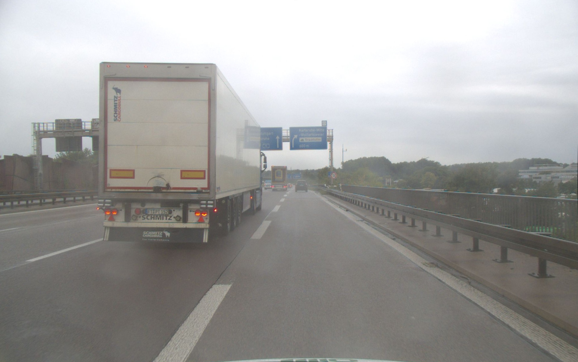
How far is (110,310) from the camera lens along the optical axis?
590cm

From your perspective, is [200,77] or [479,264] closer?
[479,264]

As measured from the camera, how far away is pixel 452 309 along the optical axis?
19.4 feet

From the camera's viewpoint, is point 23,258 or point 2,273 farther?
point 23,258

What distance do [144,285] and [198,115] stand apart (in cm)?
376

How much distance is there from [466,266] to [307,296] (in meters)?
3.34

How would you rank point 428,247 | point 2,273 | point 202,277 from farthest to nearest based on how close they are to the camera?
point 428,247 → point 2,273 → point 202,277

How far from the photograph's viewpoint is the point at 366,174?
185 feet

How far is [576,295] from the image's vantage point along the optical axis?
5980 mm

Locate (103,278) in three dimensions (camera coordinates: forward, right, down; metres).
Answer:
(7.74, -3.04, 1.52)

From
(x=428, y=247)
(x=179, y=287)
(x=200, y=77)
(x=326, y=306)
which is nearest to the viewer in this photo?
(x=326, y=306)

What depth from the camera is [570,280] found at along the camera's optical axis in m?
6.87

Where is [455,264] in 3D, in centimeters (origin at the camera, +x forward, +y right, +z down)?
(862, 286, 146)

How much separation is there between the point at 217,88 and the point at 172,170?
7.49ft

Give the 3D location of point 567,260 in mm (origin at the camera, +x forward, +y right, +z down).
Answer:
(5952, 3356, 965)

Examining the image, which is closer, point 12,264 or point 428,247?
point 12,264

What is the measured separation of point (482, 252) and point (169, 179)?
633cm

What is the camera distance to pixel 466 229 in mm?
9682

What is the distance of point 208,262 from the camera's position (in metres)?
9.65

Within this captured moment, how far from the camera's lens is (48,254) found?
9767 millimetres

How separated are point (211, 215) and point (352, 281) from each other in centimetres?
347

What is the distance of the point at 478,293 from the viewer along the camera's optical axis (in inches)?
265

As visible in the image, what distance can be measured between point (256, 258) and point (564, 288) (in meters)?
5.45
